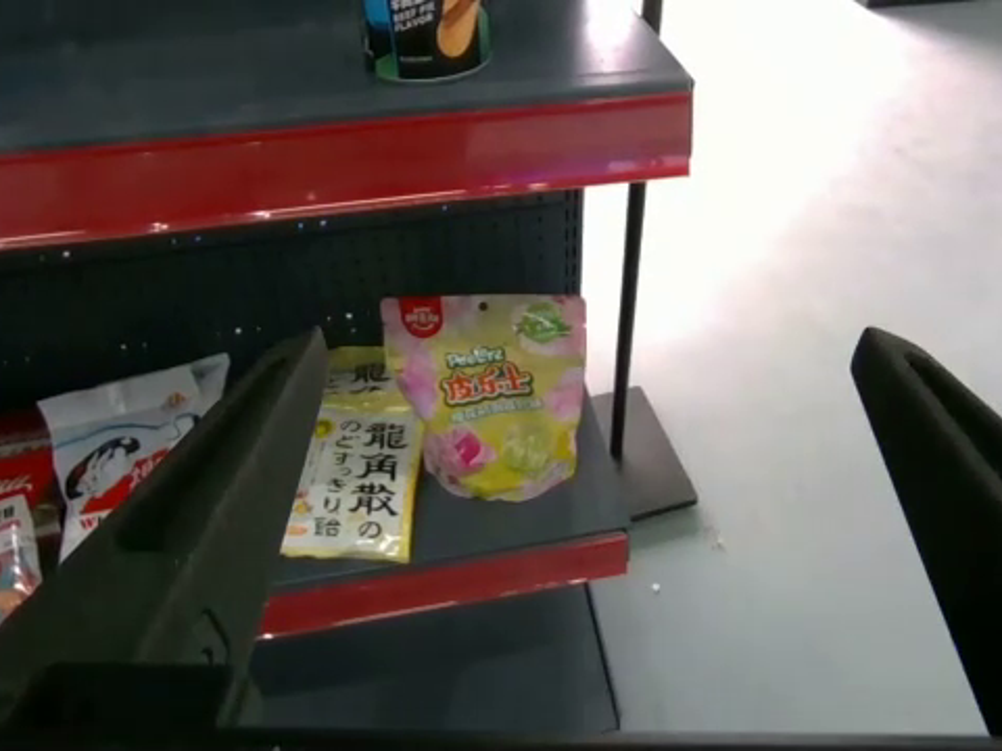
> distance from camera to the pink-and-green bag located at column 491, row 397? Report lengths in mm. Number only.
600
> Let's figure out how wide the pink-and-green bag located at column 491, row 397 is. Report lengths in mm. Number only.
158
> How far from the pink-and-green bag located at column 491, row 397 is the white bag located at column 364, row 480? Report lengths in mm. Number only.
159
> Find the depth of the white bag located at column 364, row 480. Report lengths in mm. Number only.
655
